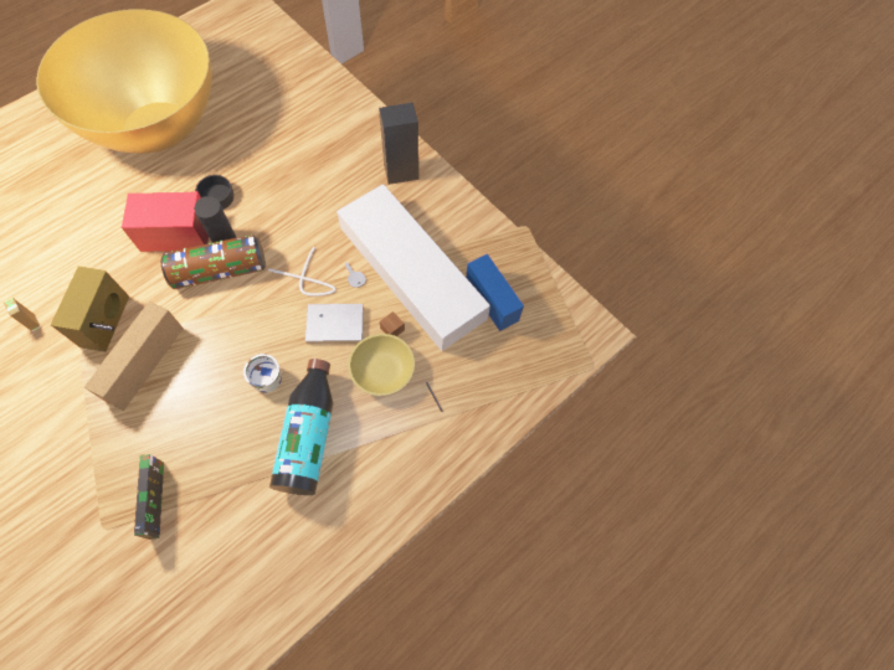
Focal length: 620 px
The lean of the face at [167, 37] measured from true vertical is 21 degrees.
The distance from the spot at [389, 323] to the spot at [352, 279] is 4.0 inches.
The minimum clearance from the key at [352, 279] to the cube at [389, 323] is 2.8 inches.
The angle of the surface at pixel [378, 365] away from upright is 90 degrees.
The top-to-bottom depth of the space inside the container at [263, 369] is 1.0 inches.
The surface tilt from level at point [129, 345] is 0 degrees.
